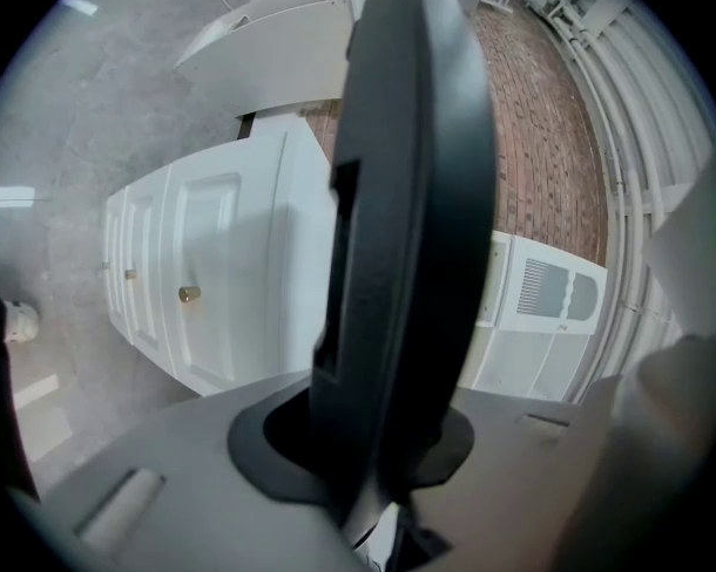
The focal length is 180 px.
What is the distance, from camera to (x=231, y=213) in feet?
0.516

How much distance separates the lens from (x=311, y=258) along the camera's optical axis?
0.735 feet

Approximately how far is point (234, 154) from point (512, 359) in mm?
1150

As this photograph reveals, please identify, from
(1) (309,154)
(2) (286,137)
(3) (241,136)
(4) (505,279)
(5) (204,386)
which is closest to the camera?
(2) (286,137)

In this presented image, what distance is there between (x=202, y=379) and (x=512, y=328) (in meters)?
0.789

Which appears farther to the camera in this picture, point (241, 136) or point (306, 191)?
point (241, 136)

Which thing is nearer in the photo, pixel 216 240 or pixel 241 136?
pixel 216 240

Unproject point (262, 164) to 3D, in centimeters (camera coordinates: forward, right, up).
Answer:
(14.6, -9.8, 12.6)

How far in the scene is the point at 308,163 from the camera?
0.554 ft

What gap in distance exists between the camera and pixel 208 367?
0.192m

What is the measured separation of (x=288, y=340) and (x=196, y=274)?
0.144m

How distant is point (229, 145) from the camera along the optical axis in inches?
5.82

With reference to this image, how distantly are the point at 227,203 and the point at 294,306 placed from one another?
0.462 ft

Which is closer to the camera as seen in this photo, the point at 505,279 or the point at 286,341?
the point at 286,341

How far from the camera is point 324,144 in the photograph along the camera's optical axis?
735mm

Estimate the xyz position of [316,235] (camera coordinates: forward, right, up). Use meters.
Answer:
(0.226, -0.055, 0.068)

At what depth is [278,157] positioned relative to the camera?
0.144 m

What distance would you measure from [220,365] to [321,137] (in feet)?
3.351

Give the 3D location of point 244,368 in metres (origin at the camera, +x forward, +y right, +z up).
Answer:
(0.181, -0.137, -0.102)

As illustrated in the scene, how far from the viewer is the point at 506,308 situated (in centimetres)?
46.1

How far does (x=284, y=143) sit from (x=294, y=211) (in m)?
0.073

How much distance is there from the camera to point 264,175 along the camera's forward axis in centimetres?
14.8

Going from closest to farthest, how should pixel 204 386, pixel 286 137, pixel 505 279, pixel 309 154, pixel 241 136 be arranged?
pixel 286 137 → pixel 309 154 → pixel 204 386 → pixel 505 279 → pixel 241 136
